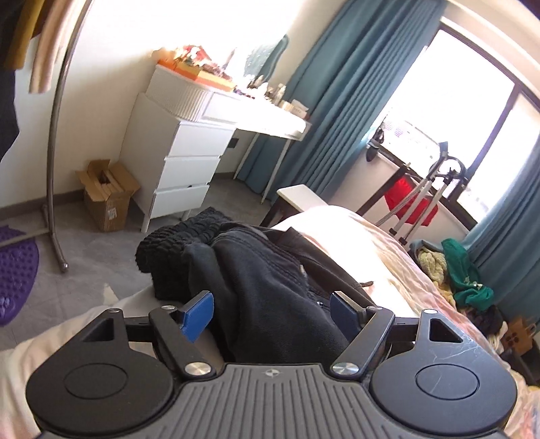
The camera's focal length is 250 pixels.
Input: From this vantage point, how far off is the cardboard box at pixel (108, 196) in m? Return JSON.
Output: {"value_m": 0.976}
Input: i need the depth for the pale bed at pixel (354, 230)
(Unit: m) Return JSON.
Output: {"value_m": 0.752}
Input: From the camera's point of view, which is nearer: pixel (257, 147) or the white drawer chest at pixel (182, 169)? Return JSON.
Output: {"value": "white drawer chest at pixel (182, 169)"}
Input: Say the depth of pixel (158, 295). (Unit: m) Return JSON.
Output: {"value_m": 0.305}
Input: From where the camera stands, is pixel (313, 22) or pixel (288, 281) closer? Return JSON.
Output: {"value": "pixel (288, 281)"}
